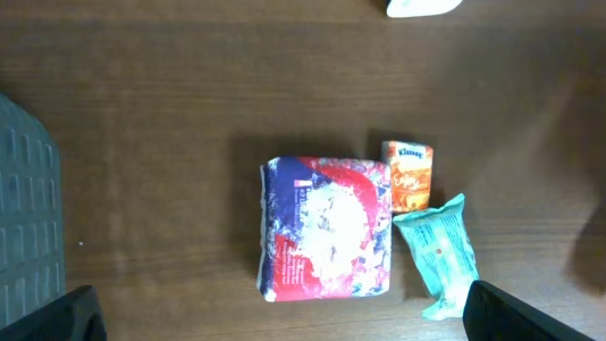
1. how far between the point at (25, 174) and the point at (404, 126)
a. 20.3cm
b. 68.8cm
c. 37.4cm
c.
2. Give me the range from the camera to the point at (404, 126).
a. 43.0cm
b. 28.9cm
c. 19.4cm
a.
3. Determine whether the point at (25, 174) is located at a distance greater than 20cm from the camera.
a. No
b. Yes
b.
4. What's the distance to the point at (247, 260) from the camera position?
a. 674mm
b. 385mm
b.
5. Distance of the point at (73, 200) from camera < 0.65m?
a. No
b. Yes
b.
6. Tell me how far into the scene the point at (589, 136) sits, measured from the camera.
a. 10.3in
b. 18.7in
b.
